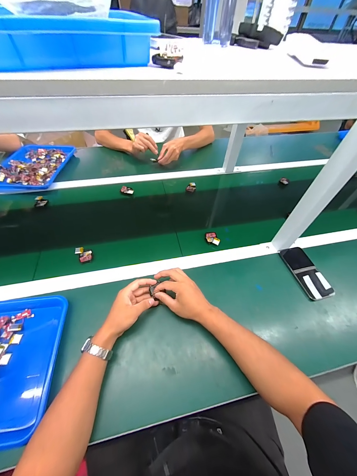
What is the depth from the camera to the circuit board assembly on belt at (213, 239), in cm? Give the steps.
Opposite edges: (205, 239), (219, 239)
Physical size across the view ≈ 4.7 cm
Apparent size = 219 - 205 = 14 px
Focal length ≈ 190 px
Depth = focal length · physical size / apparent size = 190 · 4.7 / 14 = 63.8 cm
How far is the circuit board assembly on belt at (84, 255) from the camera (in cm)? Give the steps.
Opposite edges: (74, 253), (92, 253)
Physical size across the view ≈ 5.4 cm
Apparent size = 92 - 74 = 18 px
Depth = focal length · physical size / apparent size = 190 · 5.4 / 18 = 57.0 cm
